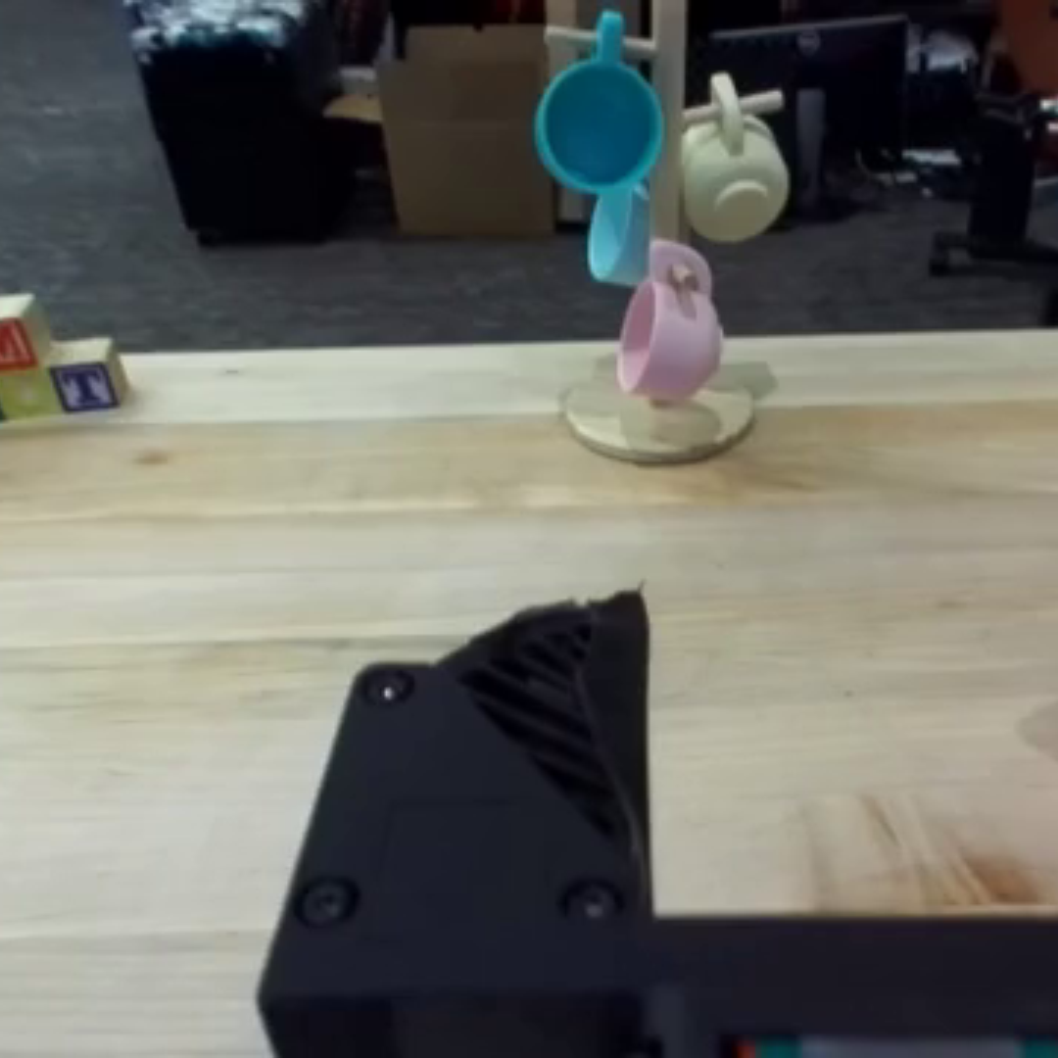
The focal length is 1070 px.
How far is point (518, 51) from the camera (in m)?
2.981
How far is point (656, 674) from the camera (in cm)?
42.3
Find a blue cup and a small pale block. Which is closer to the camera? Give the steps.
Blue cup: at (598, 107), depth ≈ 48.0 cm
Small pale block: at (4, 324), depth ≈ 56.5 cm
Compare the depths: 48.0 < 56.5
Answer: blue cup
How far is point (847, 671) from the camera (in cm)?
42.3
